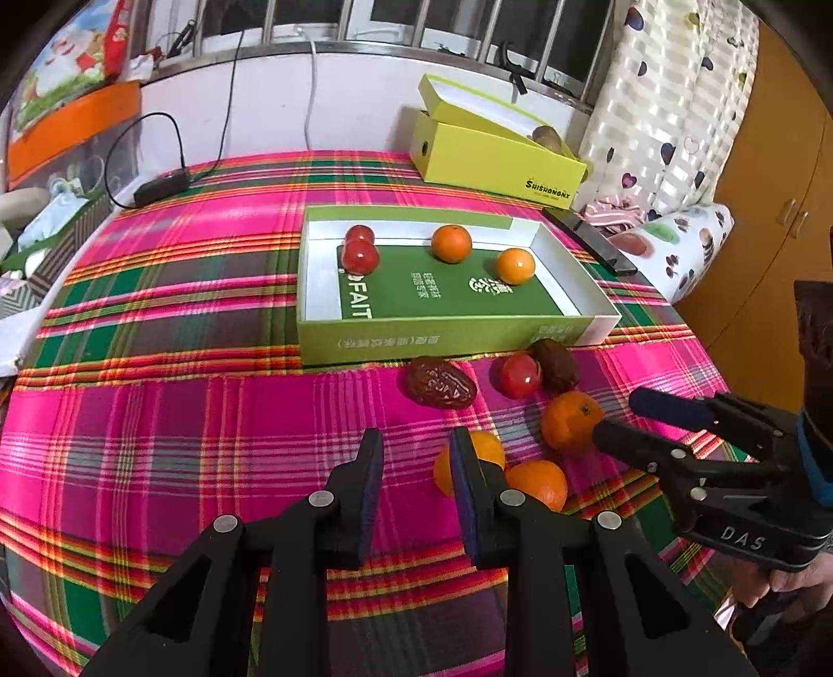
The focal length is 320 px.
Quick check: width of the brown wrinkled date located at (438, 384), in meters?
That'd be about 0.027 meters.
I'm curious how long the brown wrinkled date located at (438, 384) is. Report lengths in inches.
1.6 inches or so.
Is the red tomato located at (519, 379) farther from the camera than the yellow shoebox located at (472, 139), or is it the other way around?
The farther one is the yellow shoebox.
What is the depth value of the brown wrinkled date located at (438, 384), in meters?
I'd say 0.171 meters.
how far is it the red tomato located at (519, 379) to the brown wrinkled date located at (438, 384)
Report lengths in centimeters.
I get 5.4 centimeters.
